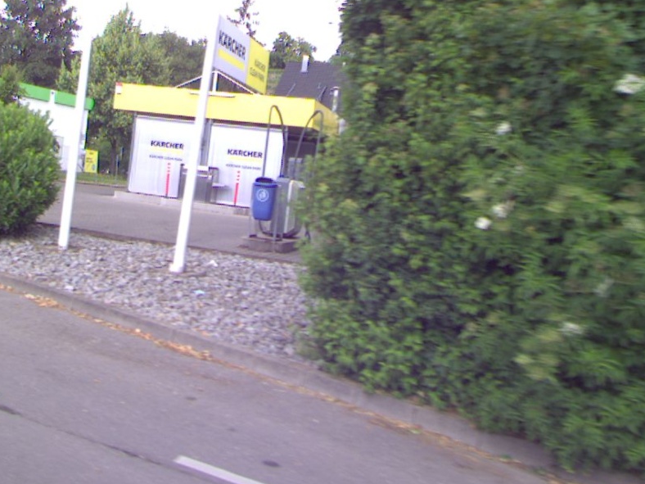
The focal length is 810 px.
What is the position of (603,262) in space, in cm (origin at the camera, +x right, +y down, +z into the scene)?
(152, 10, 471)

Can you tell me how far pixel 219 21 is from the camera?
402 inches

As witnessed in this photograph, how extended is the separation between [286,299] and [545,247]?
16.6ft

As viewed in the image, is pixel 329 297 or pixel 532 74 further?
pixel 329 297

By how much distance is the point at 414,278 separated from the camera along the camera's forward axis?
243 inches

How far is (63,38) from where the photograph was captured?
184ft

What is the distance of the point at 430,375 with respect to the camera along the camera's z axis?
19.8 feet

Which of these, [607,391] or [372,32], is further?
[372,32]

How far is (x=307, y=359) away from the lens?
7.14 metres

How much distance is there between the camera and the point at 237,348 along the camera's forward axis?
719cm

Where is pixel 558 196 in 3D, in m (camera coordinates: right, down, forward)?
(1.40, -0.28, 5.14)

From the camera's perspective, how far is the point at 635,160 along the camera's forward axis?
16.0 ft

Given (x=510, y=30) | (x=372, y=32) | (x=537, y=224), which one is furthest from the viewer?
(x=372, y=32)

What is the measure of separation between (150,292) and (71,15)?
51.0 metres

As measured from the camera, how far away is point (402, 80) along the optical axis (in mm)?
6107

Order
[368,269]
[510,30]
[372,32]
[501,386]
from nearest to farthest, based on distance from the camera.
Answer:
[510,30] → [501,386] → [368,269] → [372,32]

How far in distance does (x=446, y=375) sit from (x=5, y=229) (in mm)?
7829

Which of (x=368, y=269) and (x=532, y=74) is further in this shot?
(x=368, y=269)

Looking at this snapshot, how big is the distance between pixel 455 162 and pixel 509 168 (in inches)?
30.1

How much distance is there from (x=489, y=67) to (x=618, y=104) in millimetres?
882

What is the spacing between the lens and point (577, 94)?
5.19 m

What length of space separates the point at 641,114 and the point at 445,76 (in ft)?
5.89

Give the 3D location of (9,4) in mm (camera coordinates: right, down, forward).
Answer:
(-21695, -15864, 53140)
